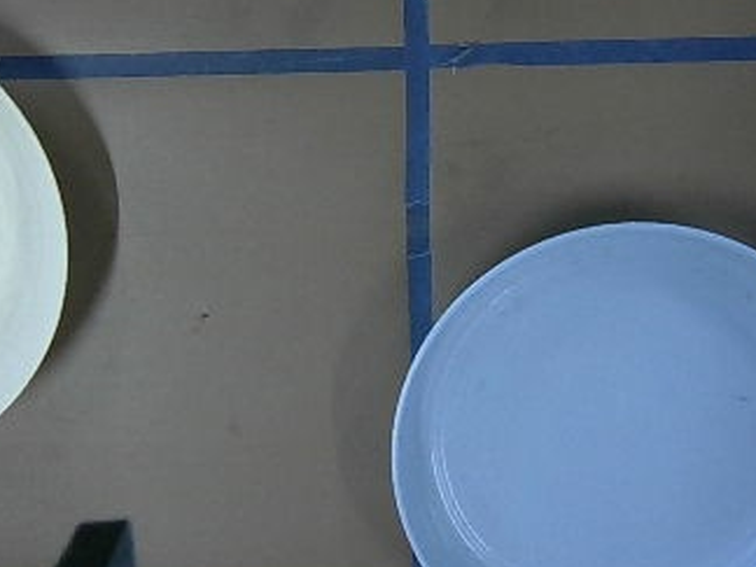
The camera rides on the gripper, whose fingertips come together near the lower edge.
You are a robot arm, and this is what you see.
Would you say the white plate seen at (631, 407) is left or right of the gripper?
right
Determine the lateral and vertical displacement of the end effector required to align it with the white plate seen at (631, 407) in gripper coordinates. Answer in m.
right: 0.097; down: 0.088
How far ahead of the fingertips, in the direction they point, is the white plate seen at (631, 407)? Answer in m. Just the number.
0.304
